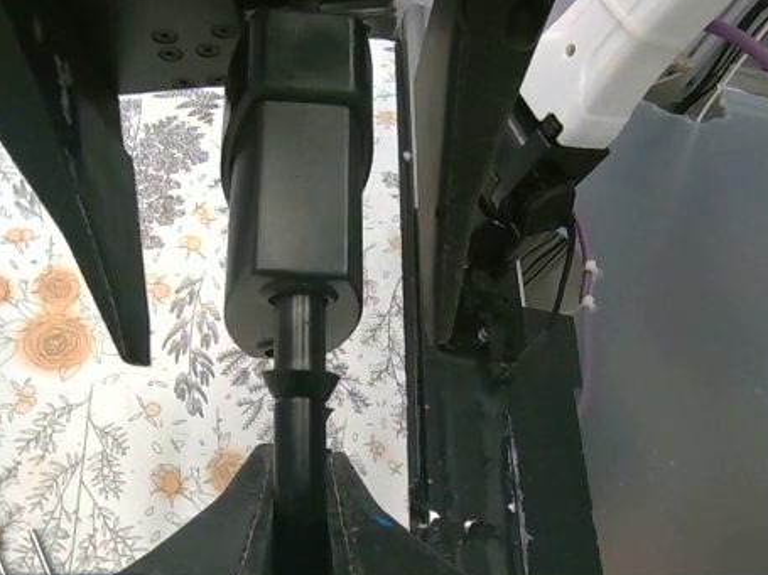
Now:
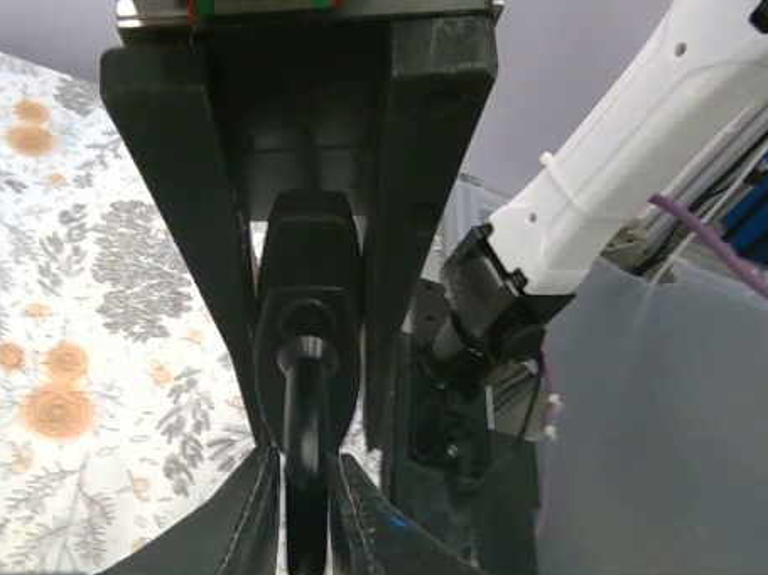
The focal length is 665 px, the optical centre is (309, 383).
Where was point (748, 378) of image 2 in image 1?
out of view
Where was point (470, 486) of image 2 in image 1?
[503, 372]
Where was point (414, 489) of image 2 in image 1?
[444, 381]
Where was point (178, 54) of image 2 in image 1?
moved
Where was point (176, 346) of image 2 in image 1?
[172, 256]
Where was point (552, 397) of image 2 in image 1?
[589, 263]
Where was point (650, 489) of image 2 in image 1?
[701, 353]
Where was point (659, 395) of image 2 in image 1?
[708, 248]
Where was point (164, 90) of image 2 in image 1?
moved
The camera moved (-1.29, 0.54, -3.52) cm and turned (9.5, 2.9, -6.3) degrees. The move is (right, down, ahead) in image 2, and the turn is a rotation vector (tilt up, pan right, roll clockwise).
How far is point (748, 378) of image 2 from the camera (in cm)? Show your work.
Match in image 1: out of view, so can't triangulate
Depth ~ 72.1 cm
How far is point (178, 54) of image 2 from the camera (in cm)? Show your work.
Match in image 1: it moved, so can't triangulate
Depth ~ 12.9 cm
